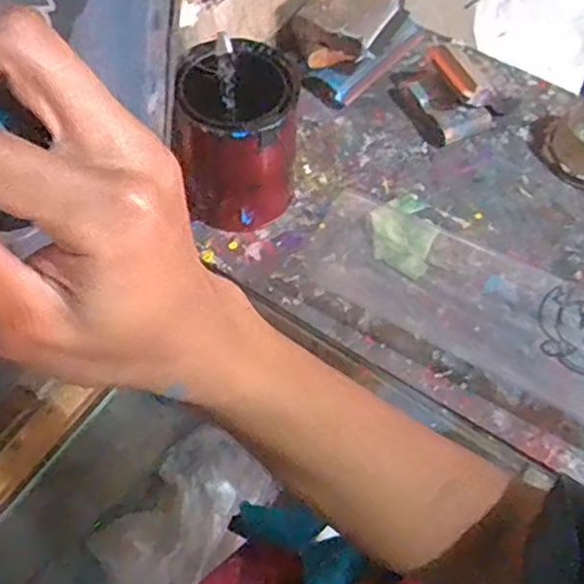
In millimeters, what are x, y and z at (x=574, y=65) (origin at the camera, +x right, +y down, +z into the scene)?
(502, -402, 1105)

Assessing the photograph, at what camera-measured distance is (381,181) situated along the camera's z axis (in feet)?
2.117

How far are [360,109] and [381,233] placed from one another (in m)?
0.168

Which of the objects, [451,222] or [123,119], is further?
[451,222]

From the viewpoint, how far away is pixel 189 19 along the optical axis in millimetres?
566

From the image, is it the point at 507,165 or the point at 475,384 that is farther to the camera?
the point at 507,165

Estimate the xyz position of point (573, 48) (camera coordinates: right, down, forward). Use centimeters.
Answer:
(47.7, -41.3, 105.4)

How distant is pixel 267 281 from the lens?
58.2 centimetres

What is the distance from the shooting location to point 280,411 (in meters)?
0.265

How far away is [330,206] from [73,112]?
0.466 meters

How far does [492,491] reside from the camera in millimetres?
340

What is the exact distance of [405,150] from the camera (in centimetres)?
66.8

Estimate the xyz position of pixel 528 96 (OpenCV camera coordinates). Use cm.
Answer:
(26.8, -22.2, 70.9)

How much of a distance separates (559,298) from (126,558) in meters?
0.620

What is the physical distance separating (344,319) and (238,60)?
243 millimetres

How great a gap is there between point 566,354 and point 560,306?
0.141 feet

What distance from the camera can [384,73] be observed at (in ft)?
2.342

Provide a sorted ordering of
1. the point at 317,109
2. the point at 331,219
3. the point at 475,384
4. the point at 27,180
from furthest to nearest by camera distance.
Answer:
the point at 317,109 → the point at 331,219 → the point at 475,384 → the point at 27,180

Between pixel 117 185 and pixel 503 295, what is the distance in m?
0.476

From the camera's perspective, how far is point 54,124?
0.177 meters

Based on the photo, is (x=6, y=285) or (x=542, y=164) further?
(x=542, y=164)

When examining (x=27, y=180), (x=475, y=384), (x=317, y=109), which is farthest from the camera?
(x=317, y=109)

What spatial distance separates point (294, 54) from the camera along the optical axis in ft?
2.251
